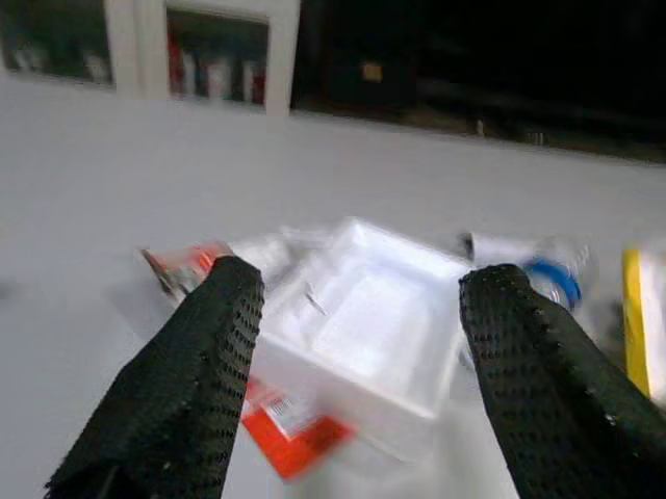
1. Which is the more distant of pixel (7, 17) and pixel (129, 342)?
Pixel (7, 17).
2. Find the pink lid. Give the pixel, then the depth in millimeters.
Pink lid not visible.
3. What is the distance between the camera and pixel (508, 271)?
Approx. 91 mm.
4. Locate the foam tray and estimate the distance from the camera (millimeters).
(359, 322), 265 mm
